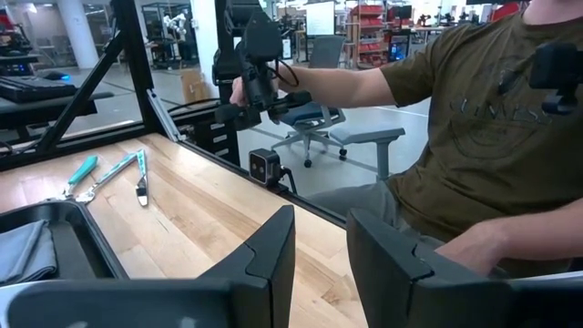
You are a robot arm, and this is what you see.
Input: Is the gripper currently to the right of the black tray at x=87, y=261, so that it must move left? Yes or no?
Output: Yes
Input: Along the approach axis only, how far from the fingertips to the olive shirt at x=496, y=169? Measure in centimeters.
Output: 31.1 centimeters along the approach axis.
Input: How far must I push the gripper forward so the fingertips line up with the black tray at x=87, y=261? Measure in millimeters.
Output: That'd be 167 millimeters.
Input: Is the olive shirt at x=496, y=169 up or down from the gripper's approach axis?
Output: Move down.
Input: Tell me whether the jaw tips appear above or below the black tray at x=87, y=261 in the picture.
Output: In the picture, the jaw tips are above the black tray at x=87, y=261.
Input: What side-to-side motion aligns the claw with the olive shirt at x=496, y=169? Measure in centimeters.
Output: 28.9 centimeters to the right, roughly.
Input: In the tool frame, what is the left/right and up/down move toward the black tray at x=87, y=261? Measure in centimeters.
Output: Go 23.6 centimeters to the left and 15.1 centimeters down.
